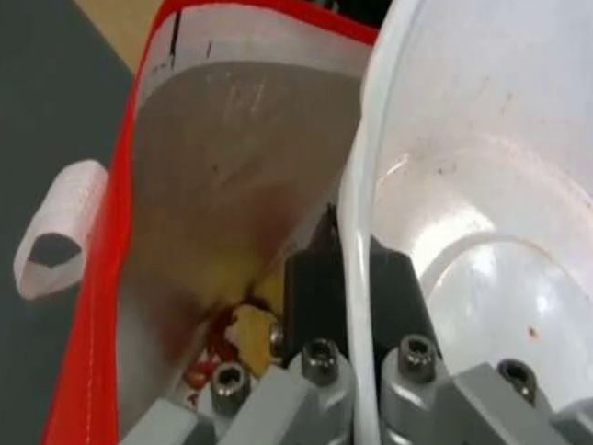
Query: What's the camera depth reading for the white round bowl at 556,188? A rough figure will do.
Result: 21cm.
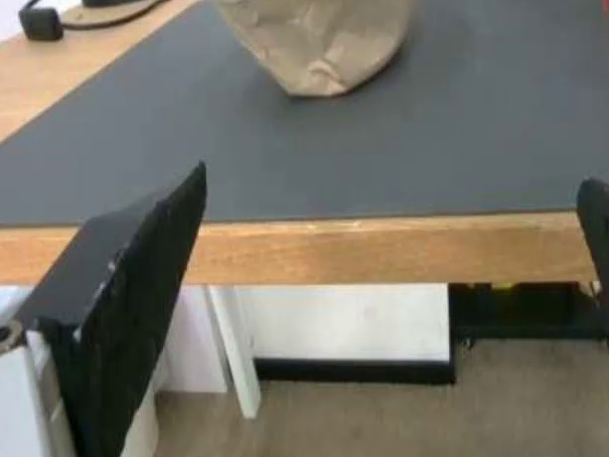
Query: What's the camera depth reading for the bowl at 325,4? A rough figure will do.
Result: 25cm.
